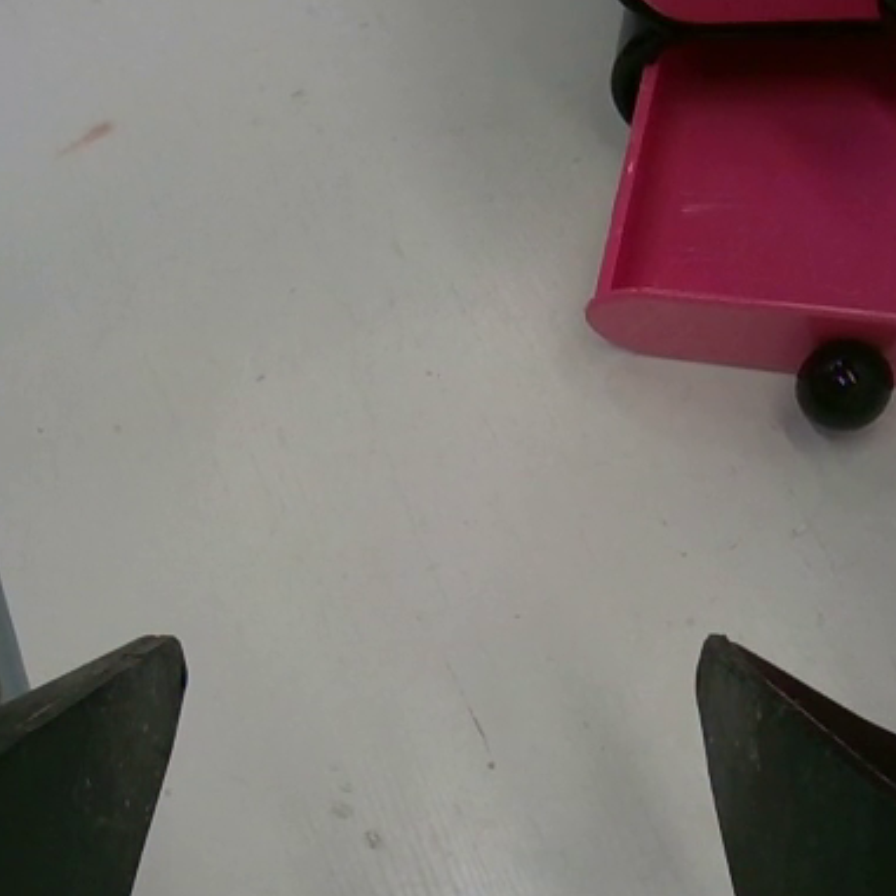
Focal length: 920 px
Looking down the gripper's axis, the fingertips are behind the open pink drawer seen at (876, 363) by 0.15 meters.
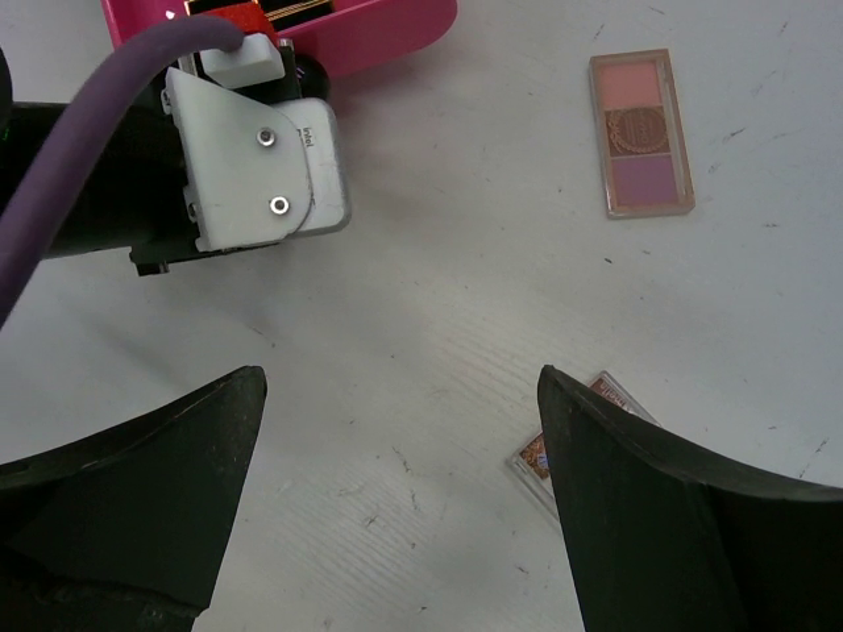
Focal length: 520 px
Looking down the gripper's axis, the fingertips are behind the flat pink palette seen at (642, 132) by 0.20 meters.
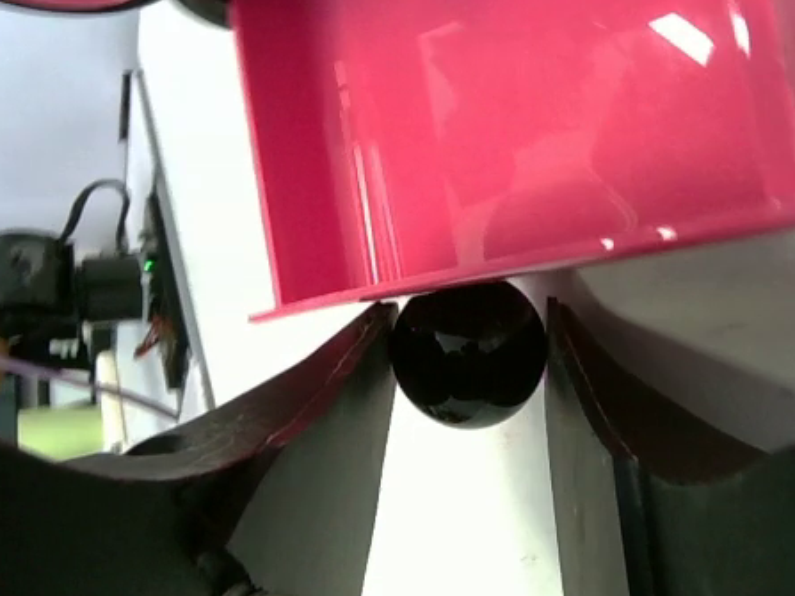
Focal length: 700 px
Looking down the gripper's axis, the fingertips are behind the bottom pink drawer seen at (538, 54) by 0.04 meters.
